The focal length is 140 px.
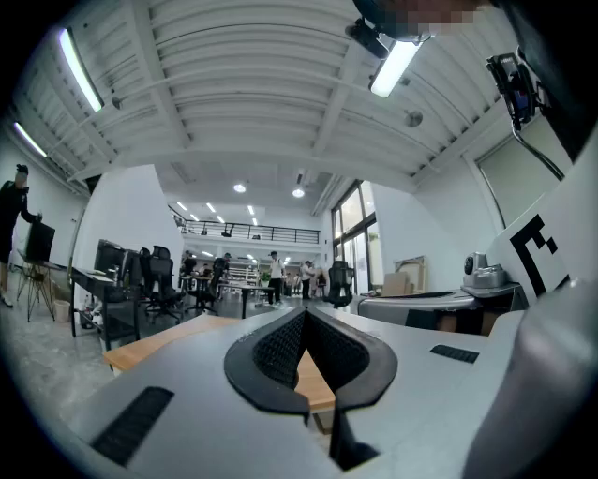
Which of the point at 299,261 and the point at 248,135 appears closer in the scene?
the point at 248,135

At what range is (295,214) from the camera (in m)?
7.58

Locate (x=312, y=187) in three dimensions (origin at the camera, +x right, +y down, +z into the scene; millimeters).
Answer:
(659, -2571, 6633)

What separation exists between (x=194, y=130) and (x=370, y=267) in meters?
4.98

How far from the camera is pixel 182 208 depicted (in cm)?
673.7

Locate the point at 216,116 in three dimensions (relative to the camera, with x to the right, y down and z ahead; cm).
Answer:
(-105.0, -153.2, 128.6)

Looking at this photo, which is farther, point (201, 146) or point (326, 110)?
point (201, 146)

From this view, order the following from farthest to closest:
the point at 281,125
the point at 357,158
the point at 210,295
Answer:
the point at 210,295 > the point at 357,158 > the point at 281,125

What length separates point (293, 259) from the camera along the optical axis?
7.13 meters

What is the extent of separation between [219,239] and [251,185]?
3182 mm

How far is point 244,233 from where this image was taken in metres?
7.15

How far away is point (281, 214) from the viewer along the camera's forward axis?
747.7cm

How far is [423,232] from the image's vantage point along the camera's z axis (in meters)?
2.03

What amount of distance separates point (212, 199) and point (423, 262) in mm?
8427

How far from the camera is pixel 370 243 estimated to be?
4.08m

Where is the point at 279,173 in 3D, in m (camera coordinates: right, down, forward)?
(-0.878, -2.972, 6.024)

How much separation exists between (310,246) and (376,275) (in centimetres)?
394.0

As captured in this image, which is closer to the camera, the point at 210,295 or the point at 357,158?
the point at 357,158

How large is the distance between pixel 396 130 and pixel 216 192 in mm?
7688

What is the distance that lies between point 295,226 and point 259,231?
1.94 metres

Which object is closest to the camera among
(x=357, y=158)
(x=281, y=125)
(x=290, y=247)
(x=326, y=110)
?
(x=326, y=110)

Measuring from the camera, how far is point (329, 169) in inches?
76.53

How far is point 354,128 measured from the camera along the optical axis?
1466 mm
